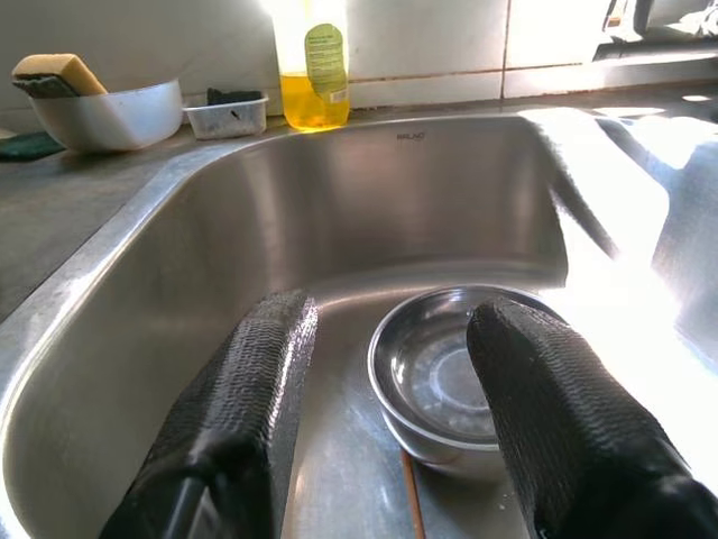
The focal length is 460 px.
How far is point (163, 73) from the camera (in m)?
0.499
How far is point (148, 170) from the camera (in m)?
0.387
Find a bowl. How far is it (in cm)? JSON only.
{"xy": [128, 120], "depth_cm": 41.7}
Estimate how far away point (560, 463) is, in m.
0.062
